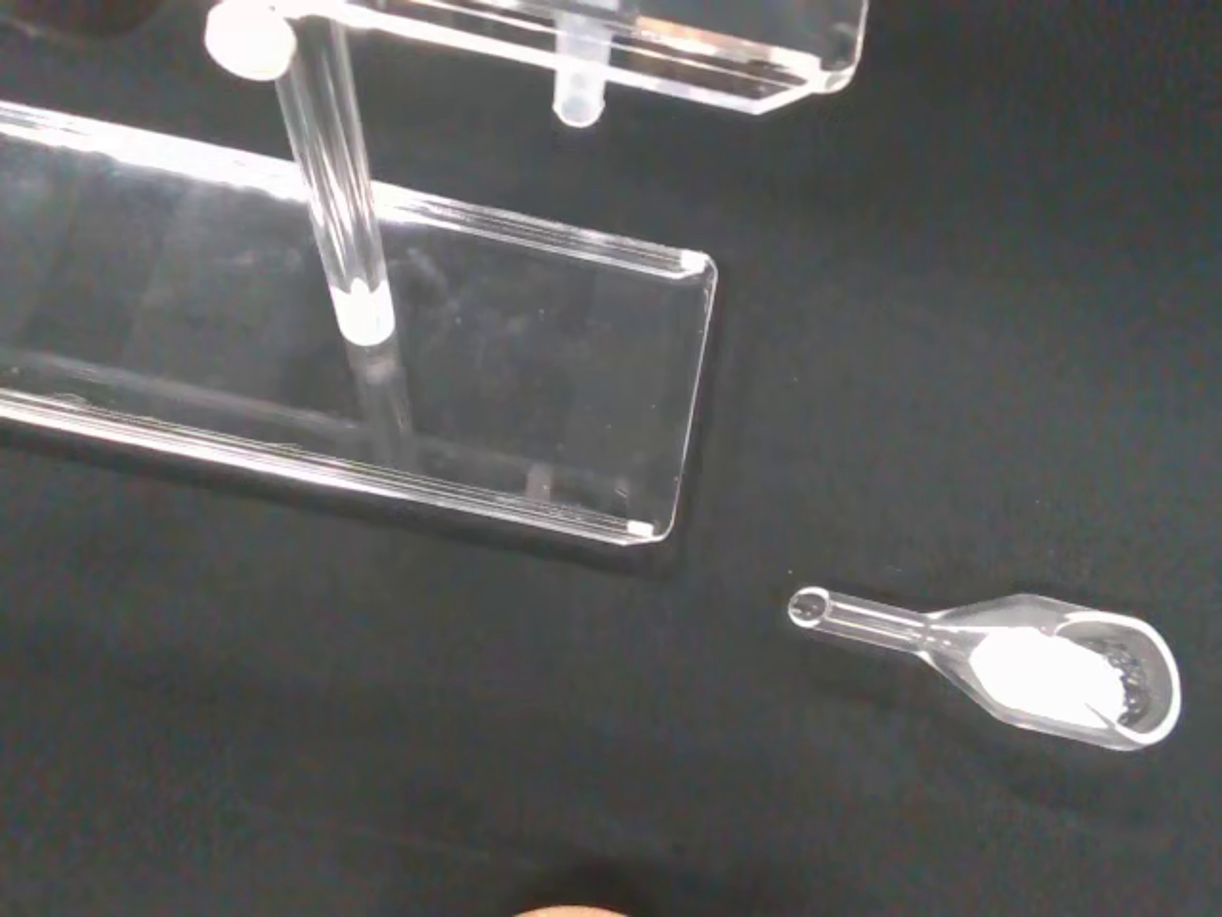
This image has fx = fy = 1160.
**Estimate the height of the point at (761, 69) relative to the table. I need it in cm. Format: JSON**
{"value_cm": 18}

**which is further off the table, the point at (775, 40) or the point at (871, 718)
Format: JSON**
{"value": "point at (775, 40)"}

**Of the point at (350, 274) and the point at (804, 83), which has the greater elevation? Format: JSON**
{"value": "point at (804, 83)"}

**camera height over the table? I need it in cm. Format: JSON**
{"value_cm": 32}

